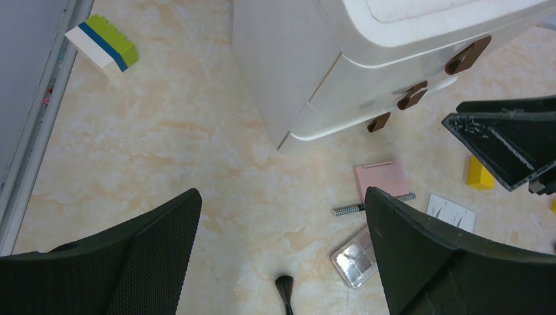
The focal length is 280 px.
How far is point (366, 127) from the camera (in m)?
0.422
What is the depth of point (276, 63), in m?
0.283
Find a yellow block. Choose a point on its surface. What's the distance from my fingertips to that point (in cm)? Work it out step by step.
Where the fingertips would meet: at (282, 194), depth ≈ 14.9 cm
Yellow block: at (481, 180), depth ≈ 42.5 cm
Ahead = object depth - fingertip depth = 42.5 - 14.9 = 27.6 cm
Right of the fingertips ≈ 30.1 cm
Down from the fingertips ≈ 1.6 cm
Total distance = √(ahead² + right² + down²) = √(27.6² + 30.1² + 1.6²) = 40.9 cm
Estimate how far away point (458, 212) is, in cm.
43.0
